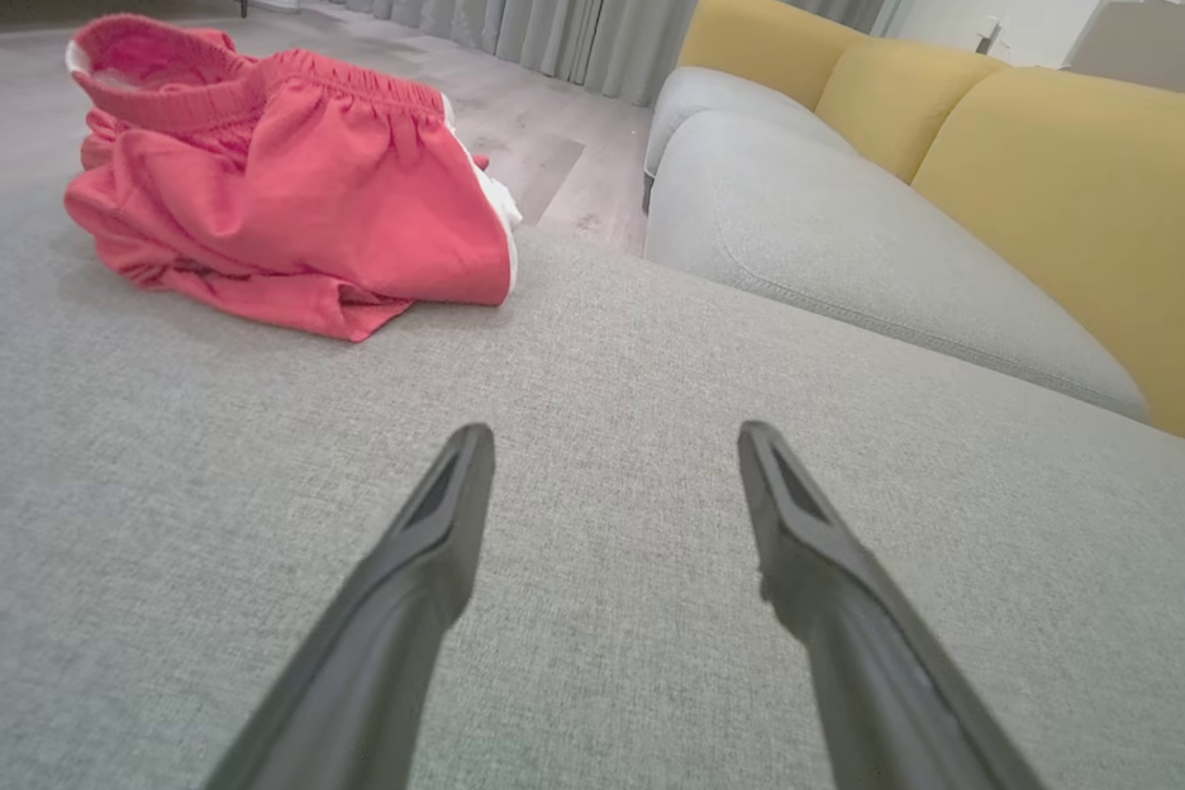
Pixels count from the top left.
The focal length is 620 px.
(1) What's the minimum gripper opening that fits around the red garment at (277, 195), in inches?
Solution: Approximately 4.5 inches
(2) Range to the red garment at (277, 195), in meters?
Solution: Approximately 0.233 meters
